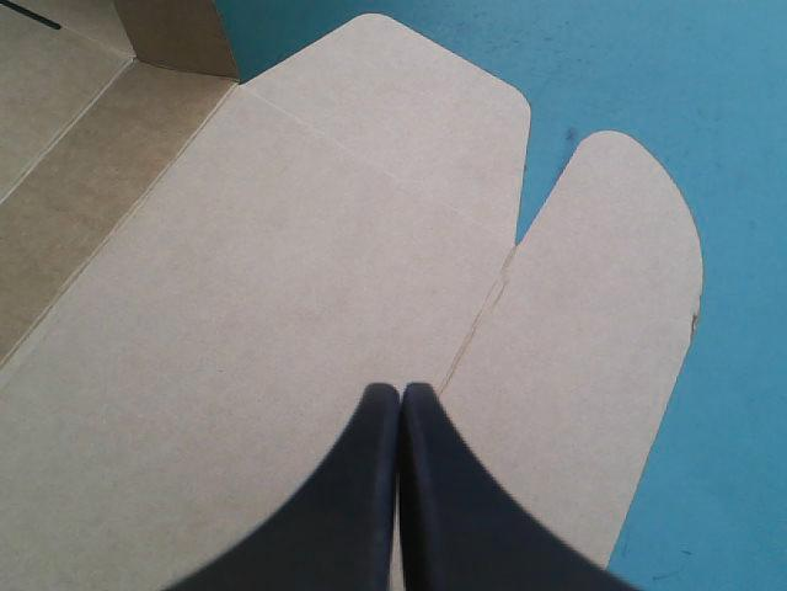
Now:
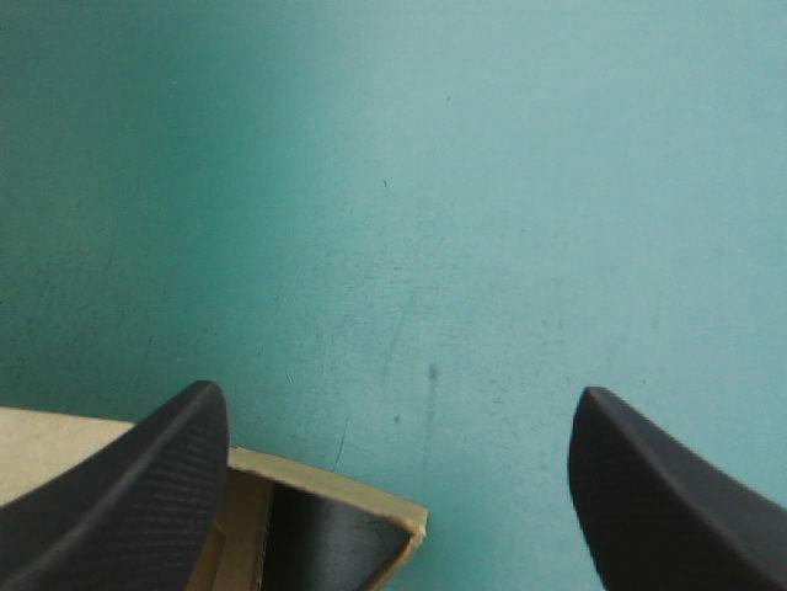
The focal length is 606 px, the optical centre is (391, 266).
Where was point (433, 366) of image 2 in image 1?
[571, 129]
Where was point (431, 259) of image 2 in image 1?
[583, 35]
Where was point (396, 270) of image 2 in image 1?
[545, 39]
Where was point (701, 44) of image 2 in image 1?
out of view
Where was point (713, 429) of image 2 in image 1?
out of view
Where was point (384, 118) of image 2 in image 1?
out of view
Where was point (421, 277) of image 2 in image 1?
[570, 50]
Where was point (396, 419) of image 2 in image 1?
[524, 167]
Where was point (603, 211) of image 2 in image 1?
[776, 28]
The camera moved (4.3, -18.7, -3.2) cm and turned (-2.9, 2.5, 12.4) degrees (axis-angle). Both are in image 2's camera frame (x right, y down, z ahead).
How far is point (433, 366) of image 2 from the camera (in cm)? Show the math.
Match in image 1: (571, 129)
Lens distortion: small
Corrected for the turn = (571, 129) rotated by (2.9, -2.5, -12.4) degrees = (508, 65)
Parallax in y = 65 - 366 = -301 px
Pixels from centre = 65 - 266 = -201 px
Depth = (focal length * move down - pixels from centre * move ahead) / parallax = (606 * (-18.7) - (-201) * (-3.2)) / (-301) = (-11332.2 - 643.2) / (-301) = -11975.4 / (-301) = 39.8 cm
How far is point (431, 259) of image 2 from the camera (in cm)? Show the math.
Match in image 1: (583, 35)
Lens distortion: small
Corrected for the turn = (583, 35) rotated by (2.9, -2.5, -12.4) degrees = (501, -32)
Parallax in y = -32 - 259 = -291 px
Pixels from centre = -32 - 266 = -298 px
Depth = (focal length * move down - pixels from centre * move ahead) / parallax = (606 * (-18.7) - (-298) * (-3.2)) / (-291) = (-11332.2 - 953.6) / (-291) = -12285.8 / (-291) = 42.2 cm
